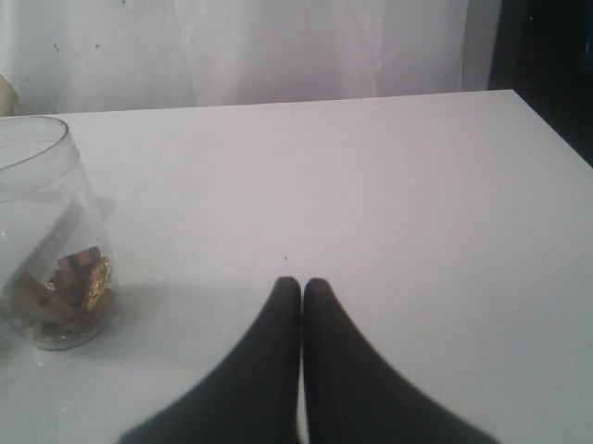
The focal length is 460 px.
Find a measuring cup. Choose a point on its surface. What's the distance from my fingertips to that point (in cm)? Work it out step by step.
Where the fingertips would meet: at (301, 331), depth ≈ 12.0 cm
Measuring cup: at (52, 250), depth ≈ 25.5 cm
Ahead = object depth − fingertip depth = 25.5 − 12.0 = 13.5 cm
Right of the fingertips ≈ -13.6 cm
Down from the fingertips ≈ -0.8 cm
Distance = √(ahead² + right² + down²) = √(13.5² + (-13.6)² + (-0.8)²) = 19.2 cm
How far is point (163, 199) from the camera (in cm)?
42.9
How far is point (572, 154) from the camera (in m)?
0.447
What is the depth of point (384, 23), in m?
0.611
